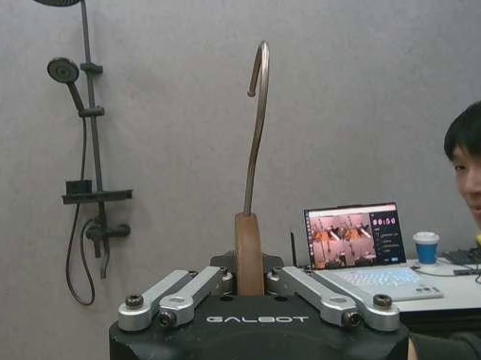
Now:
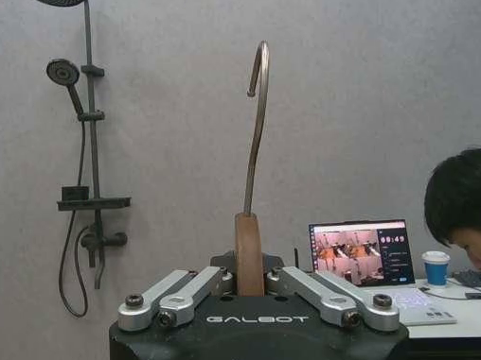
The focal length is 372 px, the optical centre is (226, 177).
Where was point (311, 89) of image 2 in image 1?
[303, 80]
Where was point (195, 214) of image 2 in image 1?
[195, 204]
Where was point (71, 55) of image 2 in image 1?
[70, 53]
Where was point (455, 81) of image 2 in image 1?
[442, 68]
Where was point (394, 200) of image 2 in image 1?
[385, 185]
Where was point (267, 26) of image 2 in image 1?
[259, 20]
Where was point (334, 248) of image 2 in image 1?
[329, 231]
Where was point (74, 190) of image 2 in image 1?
[77, 184]
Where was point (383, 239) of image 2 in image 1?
[375, 222]
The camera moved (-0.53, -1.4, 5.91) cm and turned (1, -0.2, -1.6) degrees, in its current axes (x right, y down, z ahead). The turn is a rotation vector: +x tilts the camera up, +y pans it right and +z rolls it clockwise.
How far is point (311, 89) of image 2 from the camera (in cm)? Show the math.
Match in image 1: (303, 80)
Lens distortion: small
Corrected for the turn = (303, 80) rotated by (-1, 0.2, 1.6) degrees = (307, 89)
Parallax in x = 307 - 311 = -4 px, too small to triangulate
Estimated depth: about 150.5 cm
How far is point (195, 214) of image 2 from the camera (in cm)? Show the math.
Match in image 1: (195, 204)
Lens distortion: small
Corrected for the turn = (195, 204) rotated by (-1, 0.2, 1.6) degrees = (195, 210)
Parallax in y = 210 - 214 = -4 px, too small to triangulate
Estimated depth: about 156.7 cm
